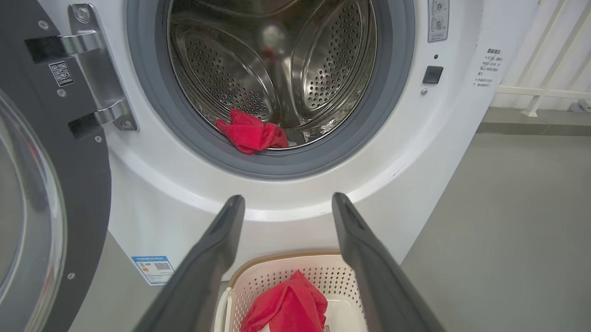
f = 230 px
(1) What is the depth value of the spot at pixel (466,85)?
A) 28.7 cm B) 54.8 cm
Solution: A
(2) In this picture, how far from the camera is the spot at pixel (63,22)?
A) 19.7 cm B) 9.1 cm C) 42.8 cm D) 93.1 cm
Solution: A
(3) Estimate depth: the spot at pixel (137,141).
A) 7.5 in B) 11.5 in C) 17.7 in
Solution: B
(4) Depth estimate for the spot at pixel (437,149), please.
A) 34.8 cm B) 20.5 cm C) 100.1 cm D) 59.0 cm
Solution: A
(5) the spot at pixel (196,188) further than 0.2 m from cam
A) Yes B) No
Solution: A
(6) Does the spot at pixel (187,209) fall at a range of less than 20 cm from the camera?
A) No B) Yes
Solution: A
